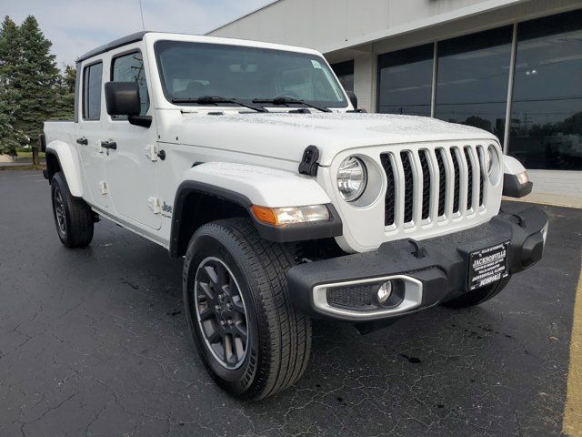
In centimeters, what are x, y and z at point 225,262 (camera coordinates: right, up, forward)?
(-32, -22, 228)

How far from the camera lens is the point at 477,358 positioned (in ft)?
9.33

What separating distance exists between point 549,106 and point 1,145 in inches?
878

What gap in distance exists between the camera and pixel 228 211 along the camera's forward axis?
2.80 m

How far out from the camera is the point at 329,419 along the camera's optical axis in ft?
7.44

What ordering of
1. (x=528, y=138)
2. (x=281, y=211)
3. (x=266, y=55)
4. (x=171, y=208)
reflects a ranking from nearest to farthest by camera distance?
(x=281, y=211) → (x=171, y=208) → (x=266, y=55) → (x=528, y=138)

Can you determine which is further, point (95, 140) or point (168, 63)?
point (95, 140)

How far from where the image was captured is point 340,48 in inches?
472

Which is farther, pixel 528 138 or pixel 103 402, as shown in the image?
pixel 528 138

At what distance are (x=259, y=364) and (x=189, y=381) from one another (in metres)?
0.67

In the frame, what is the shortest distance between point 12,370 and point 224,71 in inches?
95.1

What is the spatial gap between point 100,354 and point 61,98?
23.6 meters

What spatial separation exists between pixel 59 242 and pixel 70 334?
10.0 ft

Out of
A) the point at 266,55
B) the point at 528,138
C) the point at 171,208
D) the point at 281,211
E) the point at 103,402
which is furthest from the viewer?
the point at 528,138

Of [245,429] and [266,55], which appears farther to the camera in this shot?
[266,55]

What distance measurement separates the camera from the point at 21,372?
2.69m

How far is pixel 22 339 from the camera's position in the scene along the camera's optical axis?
10.2 ft

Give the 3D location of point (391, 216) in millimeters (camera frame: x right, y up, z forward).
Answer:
(495, 11, 2258)

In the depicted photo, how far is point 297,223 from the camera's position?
6.34ft

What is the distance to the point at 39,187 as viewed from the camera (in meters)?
13.1

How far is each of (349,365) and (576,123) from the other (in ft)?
26.5

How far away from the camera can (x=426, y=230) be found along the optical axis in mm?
2367

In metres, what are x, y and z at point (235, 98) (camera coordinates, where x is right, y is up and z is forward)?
(-0.40, 0.88, 3.36)
